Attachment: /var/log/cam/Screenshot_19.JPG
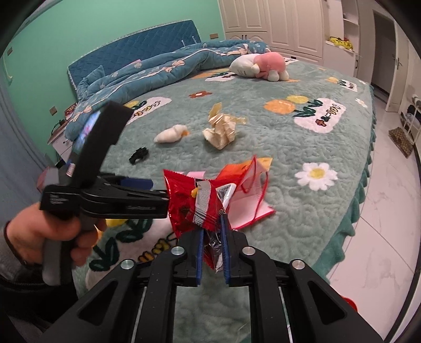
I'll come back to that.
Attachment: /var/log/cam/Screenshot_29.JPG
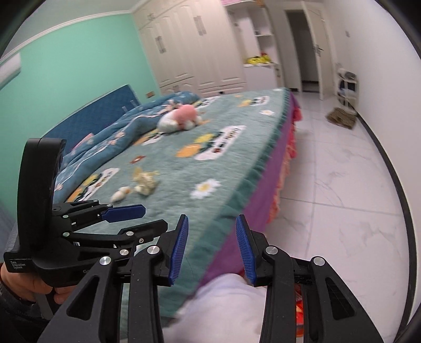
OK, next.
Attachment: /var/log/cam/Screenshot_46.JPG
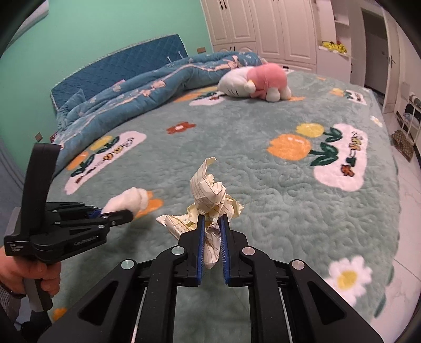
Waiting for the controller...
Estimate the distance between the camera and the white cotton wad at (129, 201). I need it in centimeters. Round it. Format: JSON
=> {"estimate_cm": 20}
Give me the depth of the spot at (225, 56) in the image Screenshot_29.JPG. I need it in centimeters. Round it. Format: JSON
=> {"estimate_cm": 174}
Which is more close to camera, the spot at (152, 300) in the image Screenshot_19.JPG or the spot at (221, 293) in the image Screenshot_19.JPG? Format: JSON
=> {"estimate": "spot at (152, 300) in the image Screenshot_19.JPG"}
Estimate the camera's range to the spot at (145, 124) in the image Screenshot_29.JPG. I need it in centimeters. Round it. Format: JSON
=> {"estimate_cm": 109}
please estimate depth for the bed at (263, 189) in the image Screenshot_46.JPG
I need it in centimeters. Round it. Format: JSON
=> {"estimate_cm": 23}
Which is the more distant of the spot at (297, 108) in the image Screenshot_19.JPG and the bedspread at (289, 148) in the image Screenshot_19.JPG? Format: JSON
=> {"estimate": "spot at (297, 108) in the image Screenshot_19.JPG"}
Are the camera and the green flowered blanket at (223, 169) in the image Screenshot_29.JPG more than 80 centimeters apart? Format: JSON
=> {"estimate": false}
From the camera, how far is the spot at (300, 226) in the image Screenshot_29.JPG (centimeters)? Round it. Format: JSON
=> {"estimate_cm": 76}
